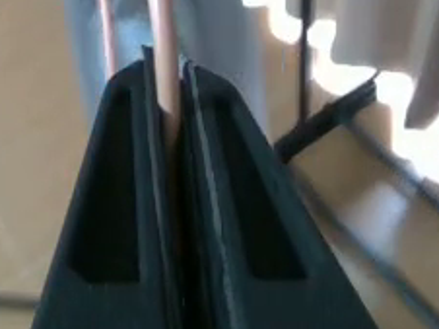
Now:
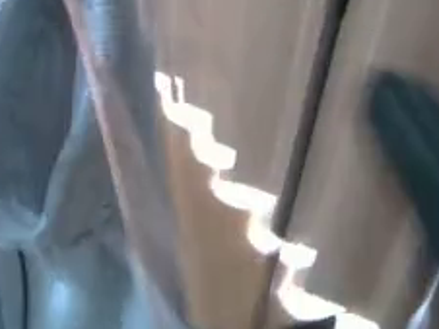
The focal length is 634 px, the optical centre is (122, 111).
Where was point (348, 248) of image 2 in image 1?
[375, 7]
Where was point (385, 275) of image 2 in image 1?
[418, 22]
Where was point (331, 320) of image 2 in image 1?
[370, 86]
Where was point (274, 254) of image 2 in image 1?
[301, 40]
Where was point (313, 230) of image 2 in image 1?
[335, 5]
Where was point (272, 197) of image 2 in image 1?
out of view
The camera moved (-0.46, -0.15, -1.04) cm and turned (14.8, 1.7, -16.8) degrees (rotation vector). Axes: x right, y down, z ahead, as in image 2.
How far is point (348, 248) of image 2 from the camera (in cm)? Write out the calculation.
Match in image 1: (375, 7)
Lens distortion: small
With the camera's turn undone = (375, 7) rotated by (-14.8, -1.7, 16.8) degrees = (350, 244)
Parallax in y = 244 - 248 = -4 px, too small to triangulate
Estimated depth ~ 111.2 cm
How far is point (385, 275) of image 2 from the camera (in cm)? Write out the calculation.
Match in image 1: (418, 22)
Lens distortion: small
With the camera's turn undone = (418, 22) rotated by (-14.8, -1.7, 16.8) degrees = (389, 272)
Parallax in x = 389 - 385 = 4 px, too small to triangulate
Estimated depth ~ 102.9 cm
